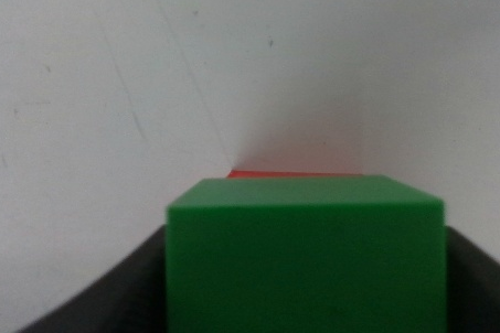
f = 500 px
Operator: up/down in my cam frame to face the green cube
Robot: up
